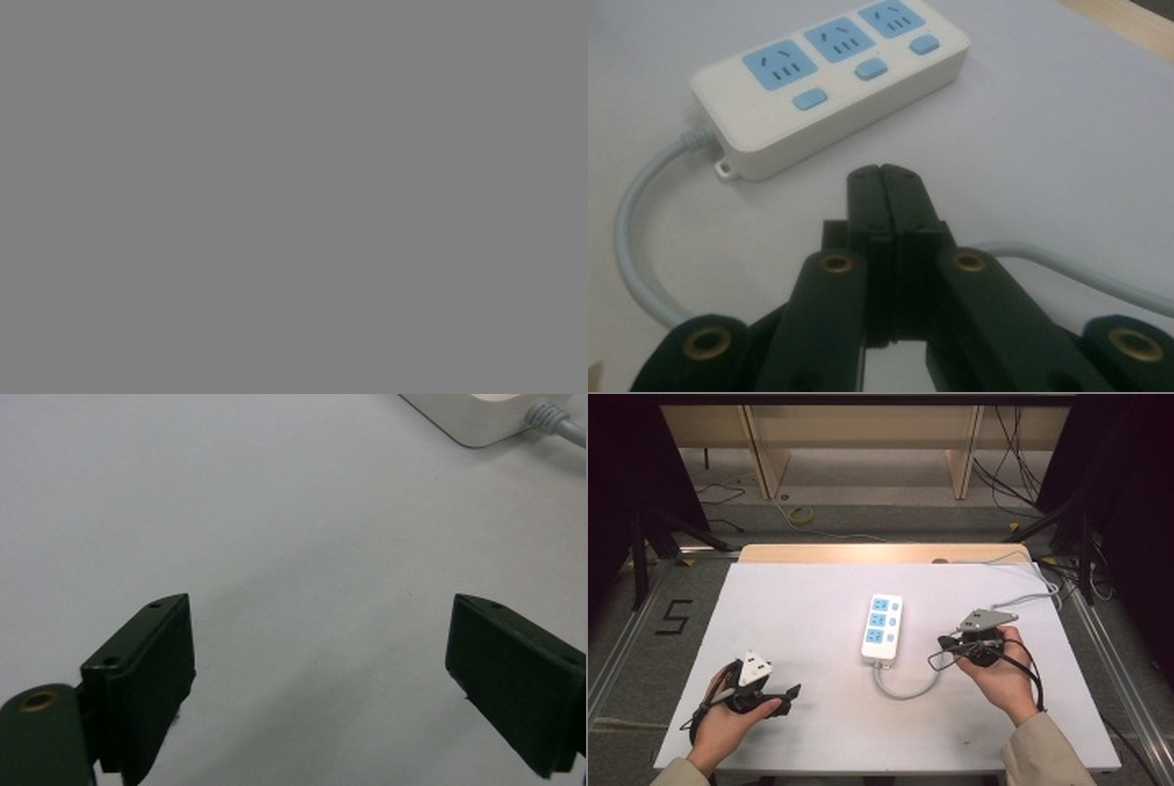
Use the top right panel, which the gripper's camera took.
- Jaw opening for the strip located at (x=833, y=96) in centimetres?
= 7.2
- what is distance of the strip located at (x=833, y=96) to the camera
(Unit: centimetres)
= 22.1
